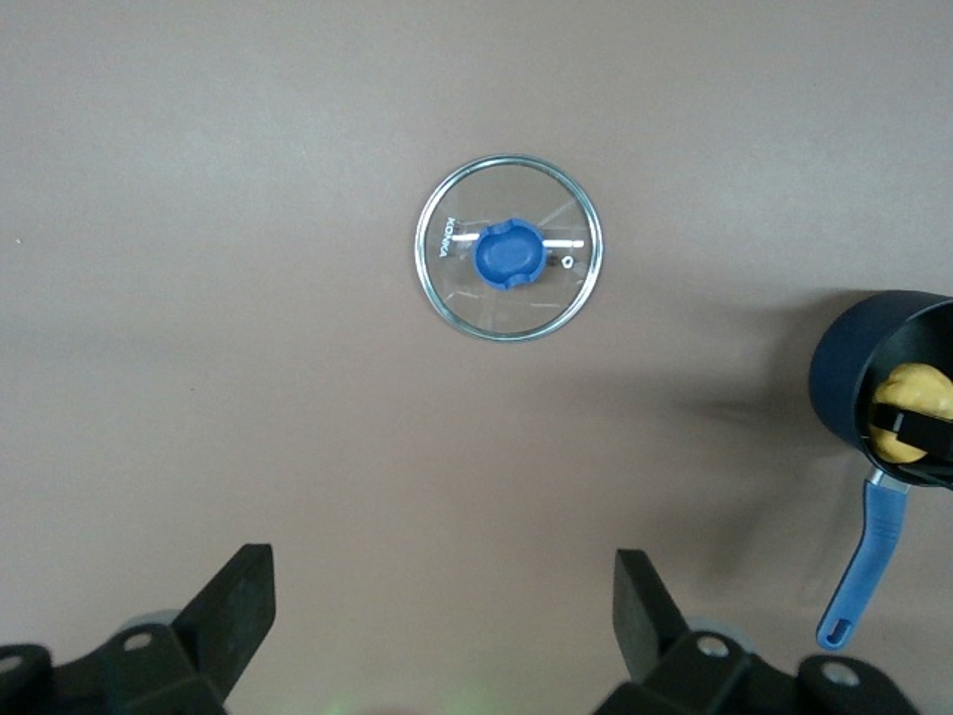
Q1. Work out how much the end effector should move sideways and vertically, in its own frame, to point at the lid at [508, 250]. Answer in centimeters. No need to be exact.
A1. right by 3 centimeters, up by 13 centimeters

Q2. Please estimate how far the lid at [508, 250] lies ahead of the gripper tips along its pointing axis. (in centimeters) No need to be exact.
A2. around 34 centimeters

